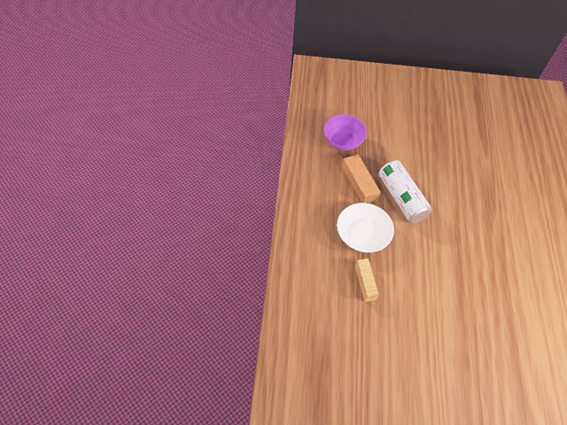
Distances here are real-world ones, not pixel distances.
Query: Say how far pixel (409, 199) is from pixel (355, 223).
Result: 11.9 centimetres
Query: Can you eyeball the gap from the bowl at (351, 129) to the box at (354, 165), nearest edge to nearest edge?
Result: 1.5 centimetres
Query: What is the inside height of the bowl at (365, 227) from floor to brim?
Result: 2.2 centimetres
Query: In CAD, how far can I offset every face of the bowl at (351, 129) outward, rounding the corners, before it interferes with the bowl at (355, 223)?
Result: 13.5 centimetres
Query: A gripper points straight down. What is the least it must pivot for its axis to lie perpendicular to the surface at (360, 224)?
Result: 0°
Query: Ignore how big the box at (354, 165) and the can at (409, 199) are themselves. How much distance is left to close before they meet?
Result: 2.0 centimetres
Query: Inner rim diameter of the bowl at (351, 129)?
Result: 9.1 centimetres
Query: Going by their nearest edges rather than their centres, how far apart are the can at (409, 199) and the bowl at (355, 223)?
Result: 3.5 centimetres
